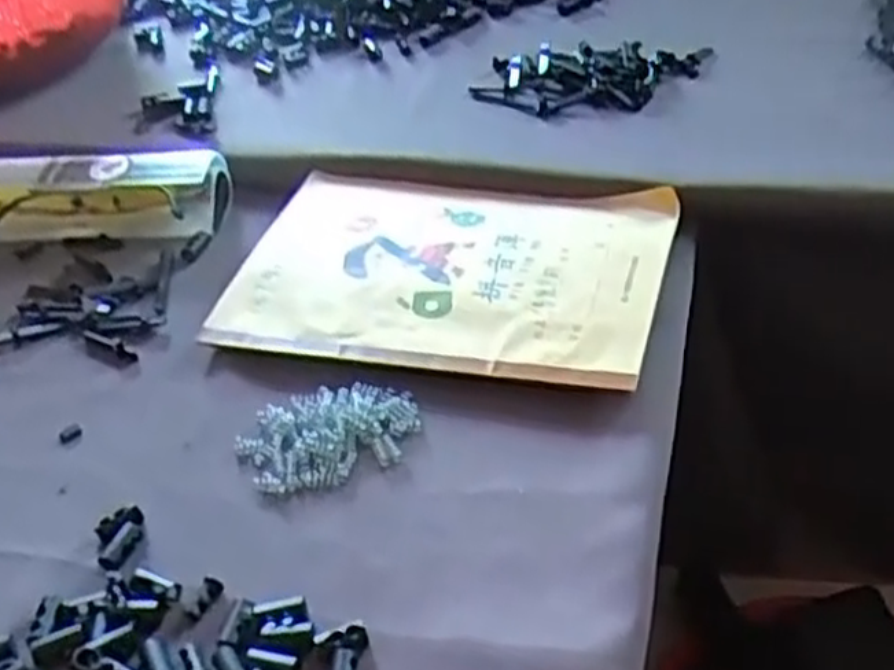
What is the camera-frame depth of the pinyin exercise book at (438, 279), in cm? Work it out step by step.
Edges: (251, 249), (660, 291)
Physical size parallel to the image plane ≈ 20.1 cm
Apparent size = √((660 − 251)² + (291 − 249)²) = 411 px
Focal length ≈ 1000 px
Distance = focal length × physical size / apparent size = 1000 × 20.1 / 411 = 48.9 cm
